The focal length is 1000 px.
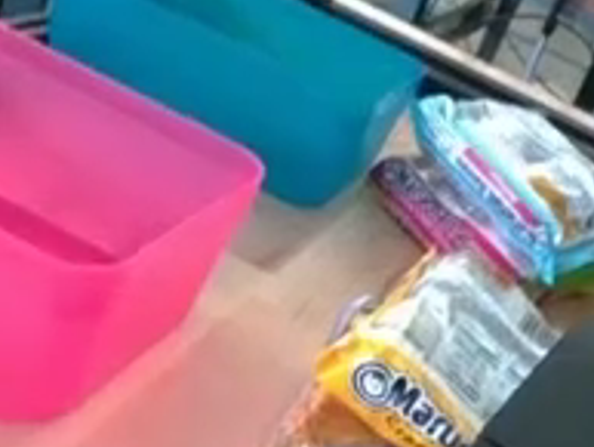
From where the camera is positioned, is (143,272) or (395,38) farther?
(395,38)

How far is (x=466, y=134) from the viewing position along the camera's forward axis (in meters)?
0.532

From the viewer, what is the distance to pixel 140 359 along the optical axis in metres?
0.394

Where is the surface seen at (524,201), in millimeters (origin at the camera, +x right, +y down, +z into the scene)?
(115, -11, 497)

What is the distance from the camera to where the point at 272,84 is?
1.633 ft

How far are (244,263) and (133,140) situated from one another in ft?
0.264

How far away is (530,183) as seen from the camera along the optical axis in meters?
0.503

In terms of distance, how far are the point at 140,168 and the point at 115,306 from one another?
0.112m

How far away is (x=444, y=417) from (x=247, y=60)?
0.801 feet

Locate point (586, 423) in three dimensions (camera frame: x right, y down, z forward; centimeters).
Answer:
(2.2, 1.5, 7.5)

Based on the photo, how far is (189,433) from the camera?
36.5cm

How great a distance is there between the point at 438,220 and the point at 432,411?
240 mm

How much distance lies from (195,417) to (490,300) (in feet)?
0.368

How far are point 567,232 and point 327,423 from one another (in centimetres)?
21.8

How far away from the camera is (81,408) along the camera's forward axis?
0.361 m

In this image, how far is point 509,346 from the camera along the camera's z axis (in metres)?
0.347

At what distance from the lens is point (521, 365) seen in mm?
345

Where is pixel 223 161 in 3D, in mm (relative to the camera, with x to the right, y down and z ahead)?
(-27, -25, 416)

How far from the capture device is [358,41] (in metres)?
0.602
